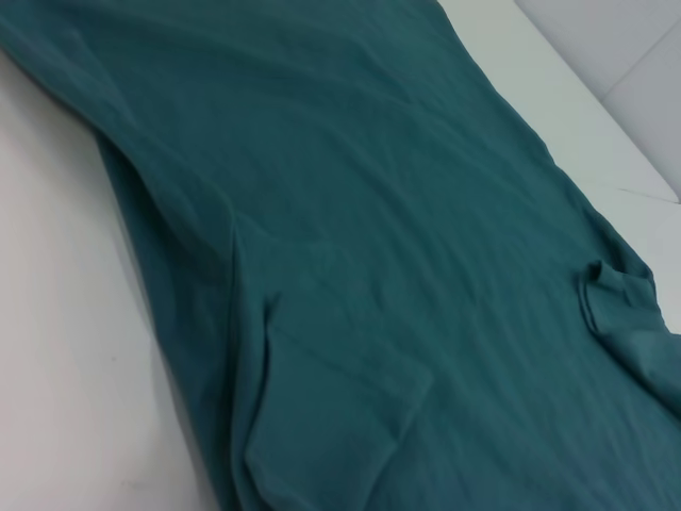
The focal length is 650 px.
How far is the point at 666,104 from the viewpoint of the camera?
896 millimetres

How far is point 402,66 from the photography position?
0.59m

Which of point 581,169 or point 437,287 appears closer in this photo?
point 437,287

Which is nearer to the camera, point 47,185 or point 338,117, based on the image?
point 47,185

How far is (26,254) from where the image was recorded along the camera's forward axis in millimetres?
249

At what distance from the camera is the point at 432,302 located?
1.202ft

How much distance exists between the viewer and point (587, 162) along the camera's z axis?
2.399 feet

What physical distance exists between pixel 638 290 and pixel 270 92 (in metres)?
0.32

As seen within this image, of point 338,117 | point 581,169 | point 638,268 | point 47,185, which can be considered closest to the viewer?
point 47,185

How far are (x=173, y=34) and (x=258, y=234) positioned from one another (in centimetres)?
17.3

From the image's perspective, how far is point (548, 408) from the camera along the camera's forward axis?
14.41 inches

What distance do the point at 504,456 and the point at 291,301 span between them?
129mm

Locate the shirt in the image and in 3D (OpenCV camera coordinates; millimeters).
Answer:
[352,244], at (11, -9, 364)

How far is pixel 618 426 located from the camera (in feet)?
1.30

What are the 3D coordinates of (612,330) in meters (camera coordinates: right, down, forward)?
(0.195, 0.050, 0.459)

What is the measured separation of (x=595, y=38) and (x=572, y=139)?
311 mm

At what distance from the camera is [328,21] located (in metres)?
0.56

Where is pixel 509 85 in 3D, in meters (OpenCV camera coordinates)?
(0.201, -0.200, 0.749)
